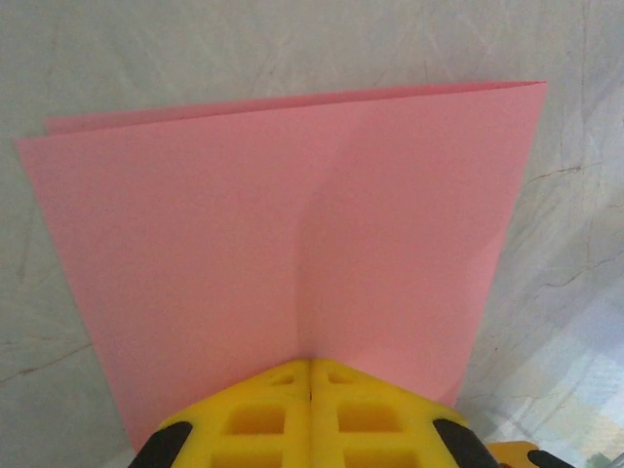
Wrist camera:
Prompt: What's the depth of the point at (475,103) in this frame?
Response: 85 millimetres.

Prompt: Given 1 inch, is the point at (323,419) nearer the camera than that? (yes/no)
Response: No.

